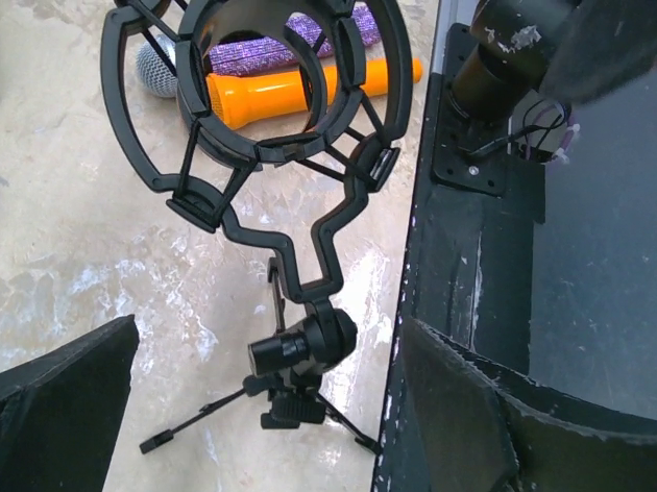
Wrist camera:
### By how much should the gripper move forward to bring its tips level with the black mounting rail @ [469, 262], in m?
0.170 meters

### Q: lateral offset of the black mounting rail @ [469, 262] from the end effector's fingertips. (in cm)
Right 16.1 centimeters

